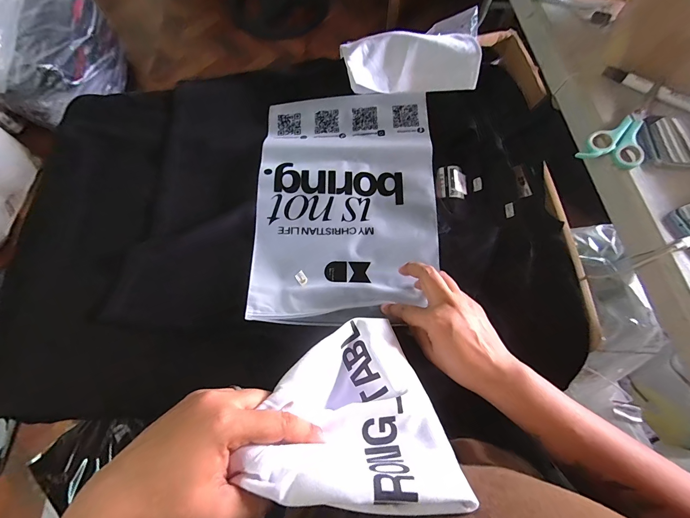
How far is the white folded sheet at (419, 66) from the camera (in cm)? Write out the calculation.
Opposite edges: (340, 57), (482, 52)
Physical size ≈ 21.1 cm
Size in pixels = √((482 − 340)² + (57 − 52)²) = 142 px
Focal length ≈ 320 px
Distance from the camera = focal length × physical size / size in pixels = 320 × 21.1 / 142 = 47.5 cm
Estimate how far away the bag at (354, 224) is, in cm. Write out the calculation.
Opposite edges: (338, 96), (338, 325)
Physical size ≈ 31.3 cm
Size in pixels = 325 − 96 = 229 px
Distance from the camera = focal length × physical size / size in pixels = 320 × 31.3 / 229 = 43.7 cm
